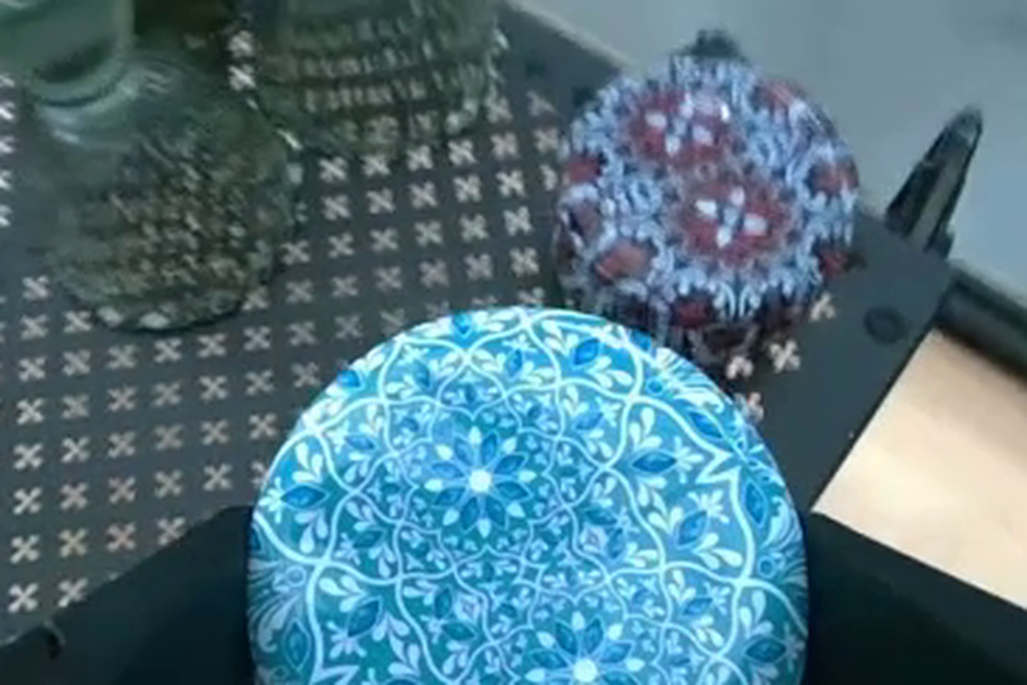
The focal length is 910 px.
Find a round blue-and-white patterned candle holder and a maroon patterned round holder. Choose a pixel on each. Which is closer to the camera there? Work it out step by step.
Round blue-and-white patterned candle holder: at (526, 546), depth: about 9.8 cm
Maroon patterned round holder: at (708, 169), depth: about 18.7 cm
Comparison: 9.8 < 18.7
Answer: round blue-and-white patterned candle holder
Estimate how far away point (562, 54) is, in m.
0.247
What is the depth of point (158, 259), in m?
0.211
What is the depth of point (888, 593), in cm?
8.3
